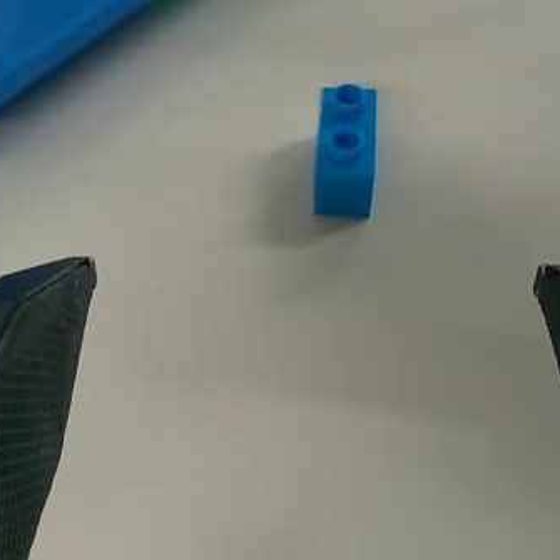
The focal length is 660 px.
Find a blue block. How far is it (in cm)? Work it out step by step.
Position in the image: (346, 147)
Endpoints: (317, 150), (375, 151)
Apparent span = √((375 - 317)² + (151 - 150)²) = 58 px
Actual span ≈ 1.6 cm
Depth = focal length · actual span / apparent span = 660 · 1.6 / 58 = 18.2 cm
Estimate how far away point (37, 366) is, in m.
0.077
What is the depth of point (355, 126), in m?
0.183
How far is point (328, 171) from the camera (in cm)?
17.6
